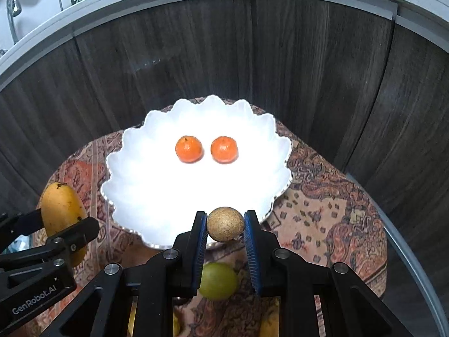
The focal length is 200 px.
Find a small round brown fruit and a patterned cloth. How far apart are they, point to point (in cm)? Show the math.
Small round brown fruit: at (225, 224), depth ≈ 10.7 cm
Patterned cloth: at (334, 219), depth ≈ 25.3 cm
Gap across the image ≈ 16.9 cm
Depth gap = 25.3 − 10.7 = 14.6 cm
Straight-line distance = √(gap across the image² + depth gap²) = √(16.9² + 14.6²) = 22.3 cm
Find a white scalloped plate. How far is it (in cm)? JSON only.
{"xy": [132, 187], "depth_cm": 29.7}
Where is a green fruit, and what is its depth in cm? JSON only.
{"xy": [218, 281], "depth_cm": 18.5}
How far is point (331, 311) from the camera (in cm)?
4.8
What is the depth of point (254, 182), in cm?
30.0
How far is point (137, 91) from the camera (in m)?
0.453
